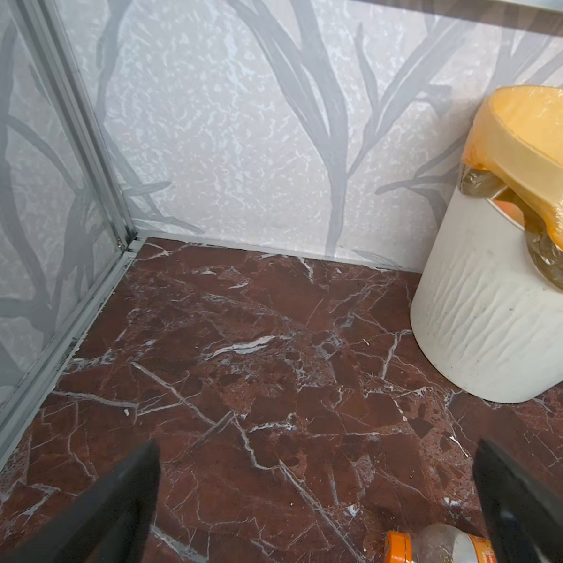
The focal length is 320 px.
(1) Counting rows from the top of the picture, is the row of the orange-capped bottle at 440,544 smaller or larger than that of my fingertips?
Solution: larger
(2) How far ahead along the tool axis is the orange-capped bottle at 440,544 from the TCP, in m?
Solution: 0.094
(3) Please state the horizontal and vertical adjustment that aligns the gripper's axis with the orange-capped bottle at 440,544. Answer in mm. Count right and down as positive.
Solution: [116, 243]
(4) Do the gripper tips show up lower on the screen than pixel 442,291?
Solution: yes
